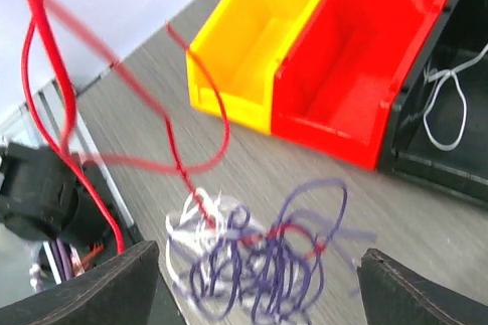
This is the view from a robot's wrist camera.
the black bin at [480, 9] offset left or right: 19.6 centimetres to the right
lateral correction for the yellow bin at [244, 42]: left
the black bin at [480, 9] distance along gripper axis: 28.0 centimetres
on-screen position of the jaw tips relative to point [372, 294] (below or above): above
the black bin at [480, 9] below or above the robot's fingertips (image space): above
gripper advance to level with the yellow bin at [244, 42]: 38.4 centimetres
